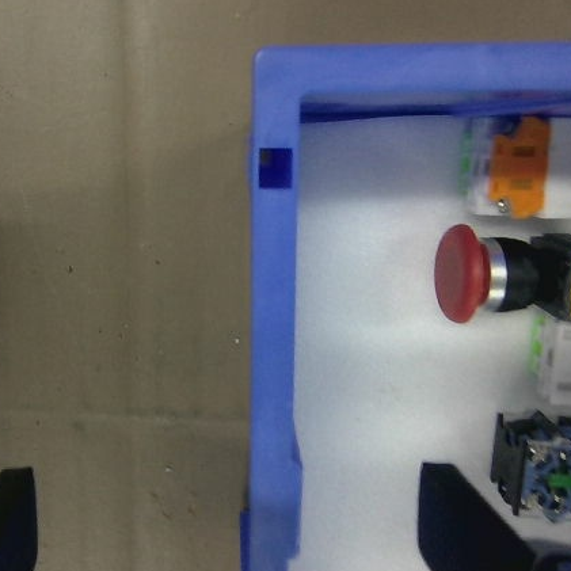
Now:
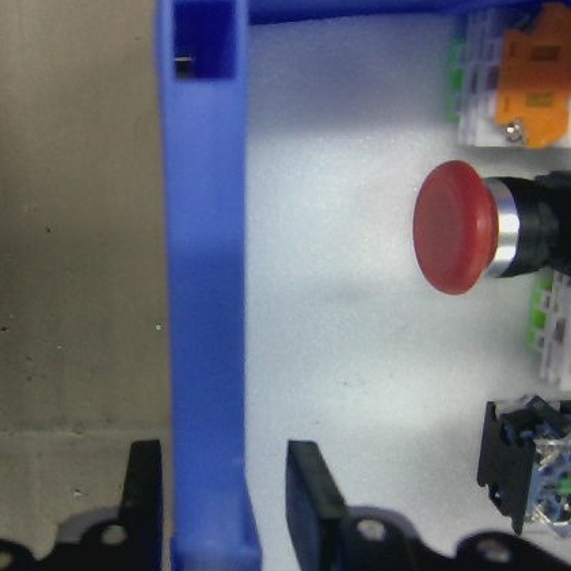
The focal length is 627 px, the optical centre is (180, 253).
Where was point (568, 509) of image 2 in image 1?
[558, 500]
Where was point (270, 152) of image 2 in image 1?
[325, 212]
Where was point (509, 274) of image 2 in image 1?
[502, 310]
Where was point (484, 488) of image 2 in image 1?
[495, 484]
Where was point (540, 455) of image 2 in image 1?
[532, 453]
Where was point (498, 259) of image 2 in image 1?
[491, 298]
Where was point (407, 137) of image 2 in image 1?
[431, 204]
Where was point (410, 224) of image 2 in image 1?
[433, 269]
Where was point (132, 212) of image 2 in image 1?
[220, 252]
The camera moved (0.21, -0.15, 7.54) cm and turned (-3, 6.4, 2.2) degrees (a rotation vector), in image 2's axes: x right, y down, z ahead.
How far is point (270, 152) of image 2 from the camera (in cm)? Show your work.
Same point in image 1: (325, 212)
Lens distortion: small
Corrected for the turn = (325, 212) rotated by (3, -6.4, -2.2) degrees = (251, 176)
Shift in y = 176 − 152 = 24 px
Pixels from centre = 176 − 253 = -77 px
Depth = (focal length × move down − pixels from centre × move ahead) ÷ shift = (627 × (-0.15) − (-77) × 7.54) ÷ 24 = (-94.05 − (-580.58)) ÷ 24 = 486.53 ÷ 24 = 20.3 cm
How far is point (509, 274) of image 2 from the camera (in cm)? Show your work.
Same point in image 1: (502, 310)
Lens distortion: small
Corrected for the turn = (502, 310) rotated by (3, -6.4, -2.2) degrees = (418, 265)
Shift in x = 418 − 509 = -91 px
Pixels from centre = 418 − 180 = 238 px
Depth = (focal length × move right − pixels from centre × move ahead) ÷ shift = (627 × 0.21 − 238 × 7.54) ÷ (-91) = (131.67 − 1794.52) ÷ (-91) = -1662.85 ÷ (-91) = 18.3 cm
